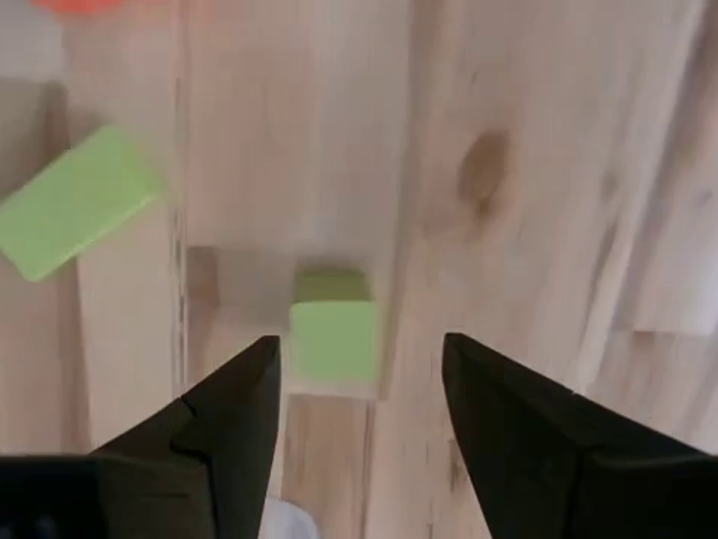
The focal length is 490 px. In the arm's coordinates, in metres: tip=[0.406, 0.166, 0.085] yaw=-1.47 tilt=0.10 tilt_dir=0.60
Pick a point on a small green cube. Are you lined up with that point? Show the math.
Small green cube: pixel (335, 337)
Spot straight below the gripper: (360, 257)
Offset right in the image ≈ -0.008 m
Offset up in the image ≈ -0.021 m
Image right, in the arm's axes = (cos(yaw), sin(yaw)) = (cos(-1.47), sin(-1.47)) = (0.101, -0.995)
Image up, in the arm's axes = (-sin(yaw), cos(yaw)) = (0.995, 0.101)
Move = offset right × image right + offset up × image up = -0.008 × (0.101, -0.995) + (-0.021) × (0.995, 0.101) = (-0.022, 0.006) m
New position = tip + move = (0.406, 0.166) + (-0.022, 0.006) = (0.384, 0.172) m
Length of the move = √((-0.022)² + 0.006²) = 0.023 m
Lined up (within 0.02 m)? 0.023 ≥ 0.02, so no
